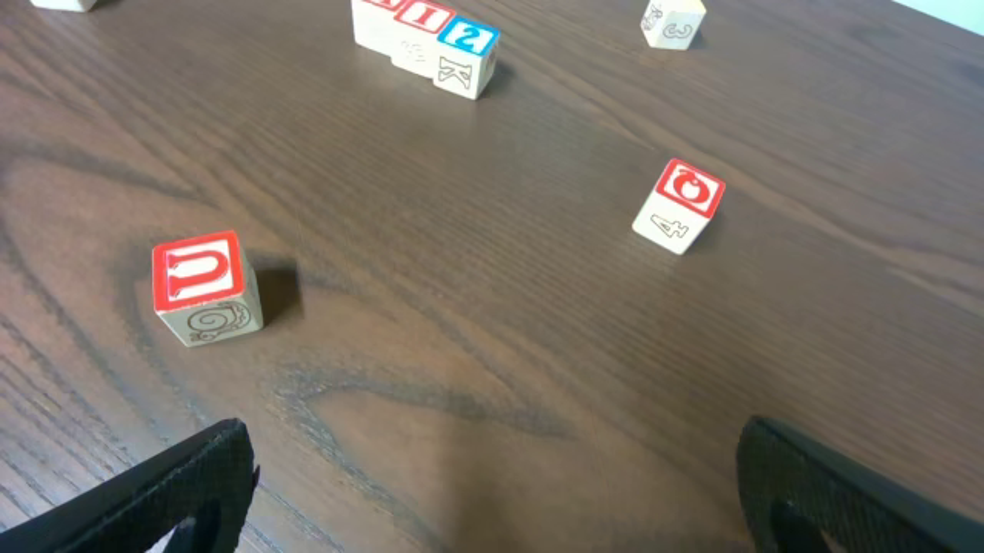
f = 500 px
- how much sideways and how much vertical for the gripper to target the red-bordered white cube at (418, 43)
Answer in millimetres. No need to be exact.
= left 41, up 73
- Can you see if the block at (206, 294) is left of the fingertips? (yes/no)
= yes
